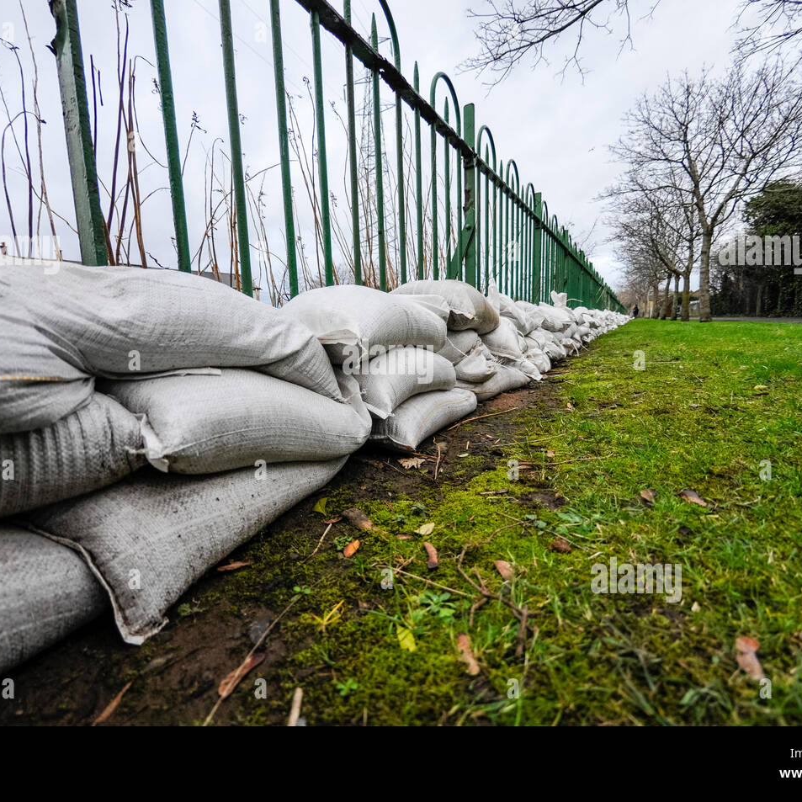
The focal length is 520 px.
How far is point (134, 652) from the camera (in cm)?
52.3
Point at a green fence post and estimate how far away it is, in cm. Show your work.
Position in the image: (470, 199)
Endpoints: (470, 103), (472, 284)
Span in pixels = sqrt((472 - 470)^2 + (284 - 103)^2) = 181 px
True span ≈ 72.5 cm
Depth = focal length * true span / span in pixels = 520 * 72.5 / 181 = 208.3 cm
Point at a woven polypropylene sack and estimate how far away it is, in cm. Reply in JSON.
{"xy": [154, 321], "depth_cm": 62.4}
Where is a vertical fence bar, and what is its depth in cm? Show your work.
Position in the image: (321, 151)
Endpoints: (315, 11), (330, 284)
Span in pixels = sqrt((330 - 315)^2 + (284 - 11)^2) = 273 px
True span ≈ 64.2 cm
Depth = focal length * true span / span in pixels = 520 * 64.2 / 273 = 122.3 cm
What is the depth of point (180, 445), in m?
0.589
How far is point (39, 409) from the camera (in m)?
0.510
